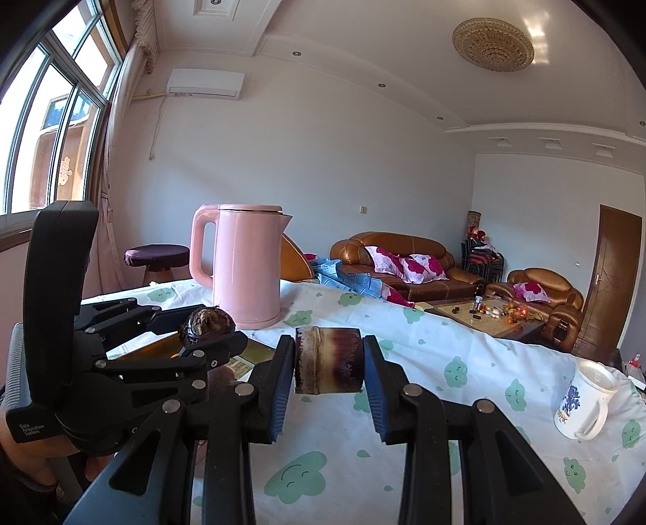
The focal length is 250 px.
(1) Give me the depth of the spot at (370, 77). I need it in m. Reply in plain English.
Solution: The camera is 2.28 meters from the spot at (370, 77).
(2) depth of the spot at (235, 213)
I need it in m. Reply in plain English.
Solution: I'd say 0.40 meters.
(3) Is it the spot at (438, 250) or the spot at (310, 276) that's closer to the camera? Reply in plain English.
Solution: That's the spot at (310, 276).
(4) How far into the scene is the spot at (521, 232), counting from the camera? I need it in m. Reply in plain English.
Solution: I'd say 3.14 meters.
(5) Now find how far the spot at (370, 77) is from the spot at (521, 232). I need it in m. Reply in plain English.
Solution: My estimate is 3.32 meters.
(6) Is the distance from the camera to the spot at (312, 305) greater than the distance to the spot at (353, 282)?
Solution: no
